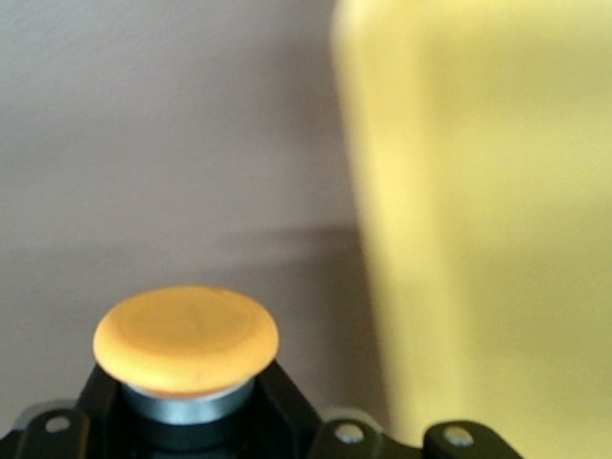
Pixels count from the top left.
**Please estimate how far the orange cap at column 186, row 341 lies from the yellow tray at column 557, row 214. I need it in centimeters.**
about 13.6 cm

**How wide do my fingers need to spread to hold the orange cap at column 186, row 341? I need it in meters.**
about 0.039 m

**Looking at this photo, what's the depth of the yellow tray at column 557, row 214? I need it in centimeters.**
about 19.9 cm

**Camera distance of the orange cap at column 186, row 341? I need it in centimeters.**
about 12.6 cm

